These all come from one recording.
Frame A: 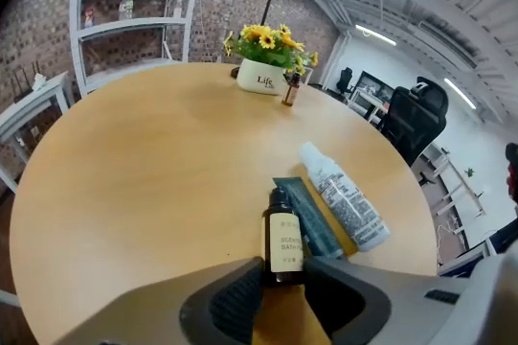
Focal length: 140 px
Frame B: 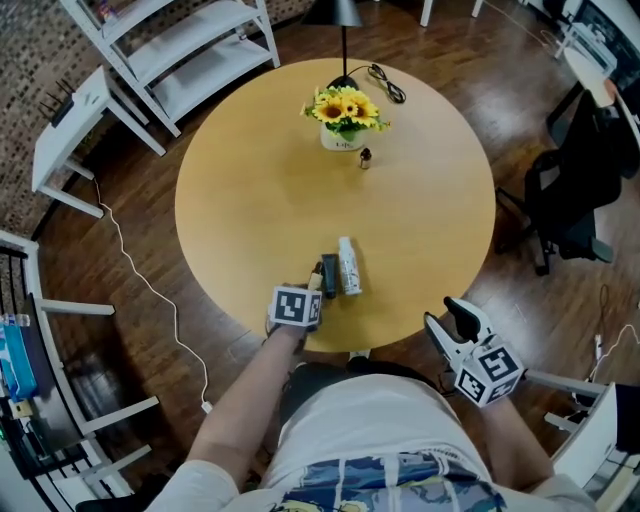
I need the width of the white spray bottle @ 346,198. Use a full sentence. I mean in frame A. The estimated width of the white spray bottle @ 346,198 is 38 mm.
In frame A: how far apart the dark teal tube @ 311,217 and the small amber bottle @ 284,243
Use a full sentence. The vector from the dark teal tube @ 311,217 to the small amber bottle @ 284,243 has a length of 43 mm.
